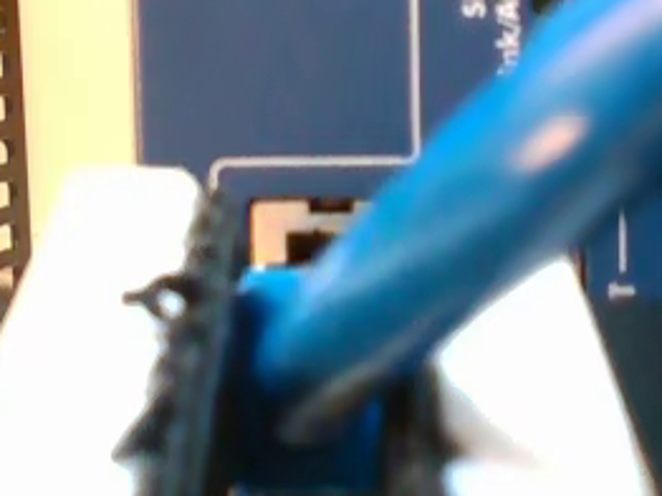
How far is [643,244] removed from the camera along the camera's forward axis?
0.424 ft

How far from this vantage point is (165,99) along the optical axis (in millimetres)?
129

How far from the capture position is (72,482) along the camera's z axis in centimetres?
7.4

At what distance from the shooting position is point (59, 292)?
0.09m

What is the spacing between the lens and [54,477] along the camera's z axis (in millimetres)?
75

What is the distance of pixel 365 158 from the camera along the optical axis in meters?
0.13

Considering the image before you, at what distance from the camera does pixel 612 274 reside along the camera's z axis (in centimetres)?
13.0

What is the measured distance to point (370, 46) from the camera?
0.13 metres

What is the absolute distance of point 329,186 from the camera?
0.13m
